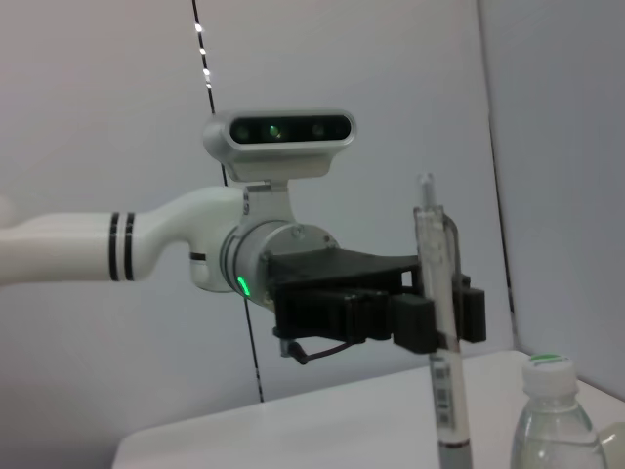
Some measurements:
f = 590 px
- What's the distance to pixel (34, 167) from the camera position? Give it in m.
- Its depth is about 0.787 metres.
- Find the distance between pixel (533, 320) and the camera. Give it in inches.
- It's about 34.3 inches away.
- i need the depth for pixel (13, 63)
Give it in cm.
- Pixel (13, 63) sits about 77.1 centimetres away.
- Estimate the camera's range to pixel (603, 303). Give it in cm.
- I'd say 71.0 centimetres.
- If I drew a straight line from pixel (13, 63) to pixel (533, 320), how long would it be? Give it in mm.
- Around 795 millimetres.
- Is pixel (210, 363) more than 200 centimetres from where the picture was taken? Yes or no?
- No
